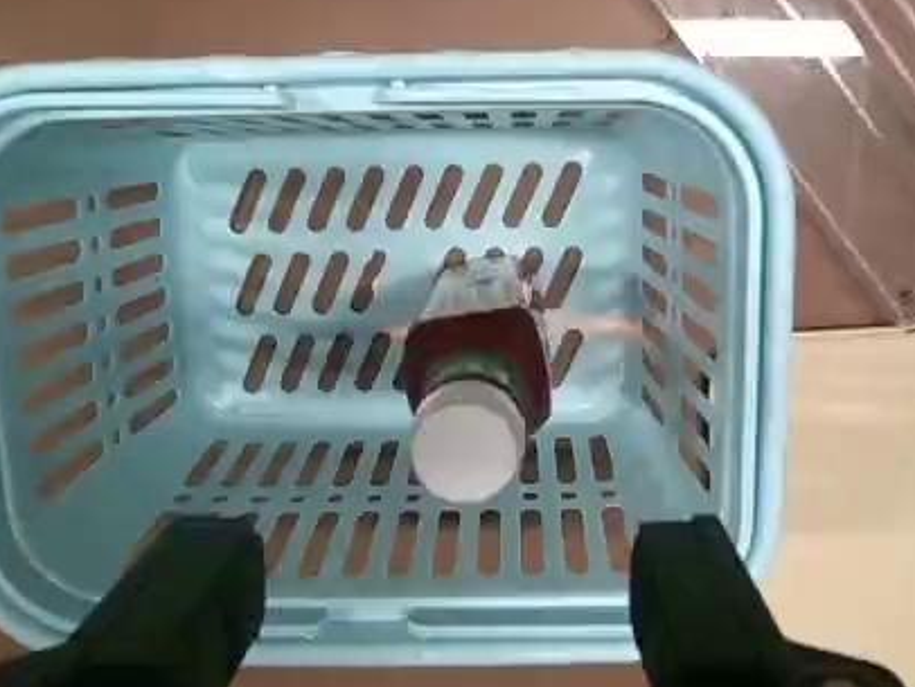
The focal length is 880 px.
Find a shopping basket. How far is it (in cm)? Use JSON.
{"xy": [341, 73], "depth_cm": 30.1}
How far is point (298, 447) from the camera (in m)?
0.486
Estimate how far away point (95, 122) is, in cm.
34.3
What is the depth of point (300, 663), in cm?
34.0
